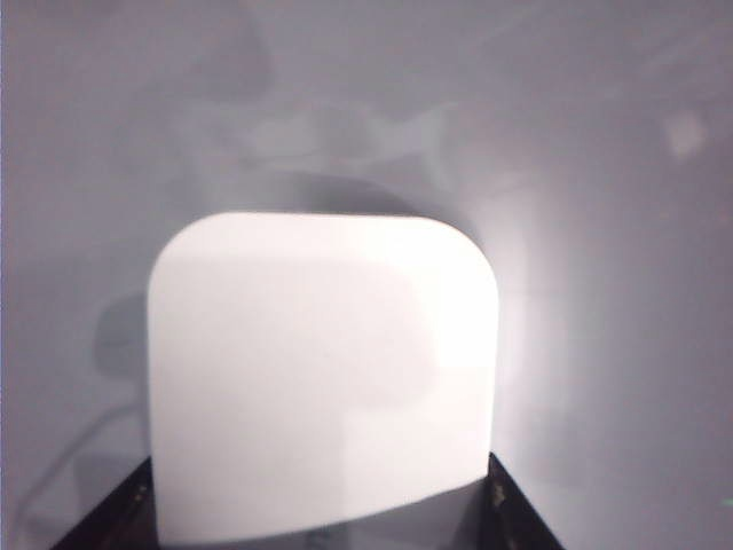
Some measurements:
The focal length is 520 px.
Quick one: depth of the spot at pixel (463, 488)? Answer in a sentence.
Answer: Along the camera's viewing axis, the spot at pixel (463, 488) is 0.092m out.
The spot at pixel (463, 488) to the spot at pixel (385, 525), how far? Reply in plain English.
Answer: Straight-line distance, the spot at pixel (463, 488) to the spot at pixel (385, 525): 0.015m.
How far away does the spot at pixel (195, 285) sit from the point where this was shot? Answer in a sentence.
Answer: From the look of it, the spot at pixel (195, 285) is 0.085m from the camera.
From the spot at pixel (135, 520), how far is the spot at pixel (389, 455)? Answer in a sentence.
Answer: The distance from the spot at pixel (135, 520) to the spot at pixel (389, 455) is 0.043m.
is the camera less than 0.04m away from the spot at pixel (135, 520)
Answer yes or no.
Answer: No
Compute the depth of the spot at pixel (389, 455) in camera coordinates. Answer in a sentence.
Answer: The spot at pixel (389, 455) is at a depth of 0.090m.
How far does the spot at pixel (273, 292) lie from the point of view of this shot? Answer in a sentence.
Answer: From where the picture was taken, the spot at pixel (273, 292) is about 0.087m away.
